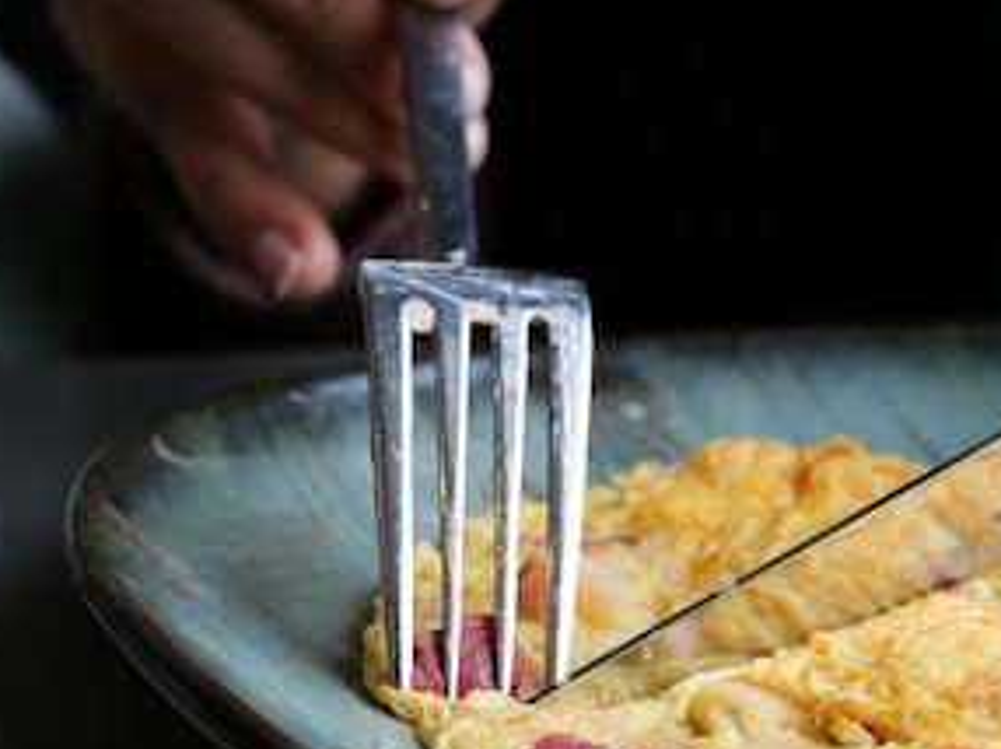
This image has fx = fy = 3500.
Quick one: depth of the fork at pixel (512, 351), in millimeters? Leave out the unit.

387

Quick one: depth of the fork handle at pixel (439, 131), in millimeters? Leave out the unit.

456

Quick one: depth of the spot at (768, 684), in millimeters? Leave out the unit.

388

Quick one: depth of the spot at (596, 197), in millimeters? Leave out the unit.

672

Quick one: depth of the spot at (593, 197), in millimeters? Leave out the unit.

673

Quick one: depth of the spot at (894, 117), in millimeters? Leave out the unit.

621

